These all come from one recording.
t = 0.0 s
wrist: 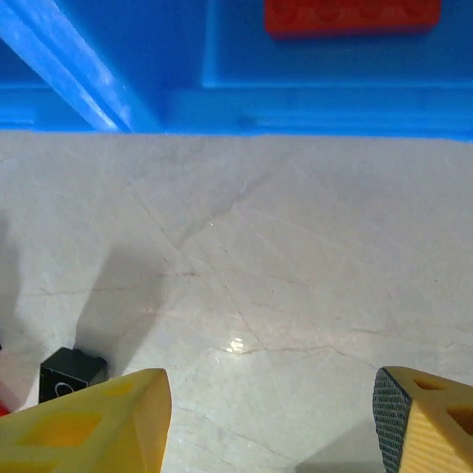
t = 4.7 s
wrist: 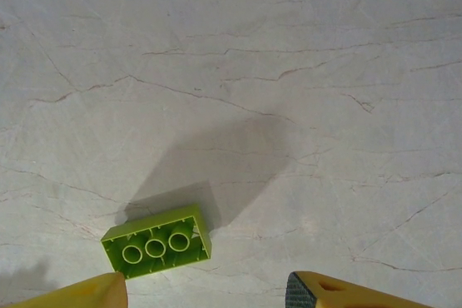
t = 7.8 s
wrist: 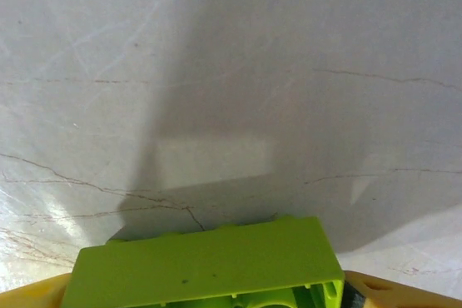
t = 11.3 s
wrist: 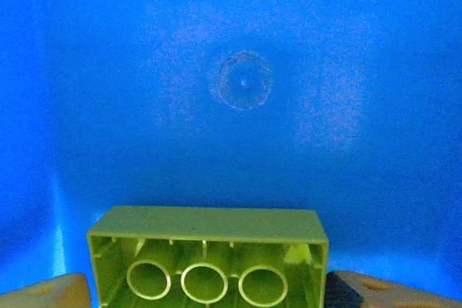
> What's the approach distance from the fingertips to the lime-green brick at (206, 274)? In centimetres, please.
0.6
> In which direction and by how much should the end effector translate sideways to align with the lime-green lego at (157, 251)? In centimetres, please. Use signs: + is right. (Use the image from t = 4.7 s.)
-3.0
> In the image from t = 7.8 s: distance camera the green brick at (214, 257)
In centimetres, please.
7.9
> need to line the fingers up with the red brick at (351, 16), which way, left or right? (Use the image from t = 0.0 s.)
right
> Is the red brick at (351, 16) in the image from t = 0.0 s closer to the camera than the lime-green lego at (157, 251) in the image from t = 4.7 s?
yes
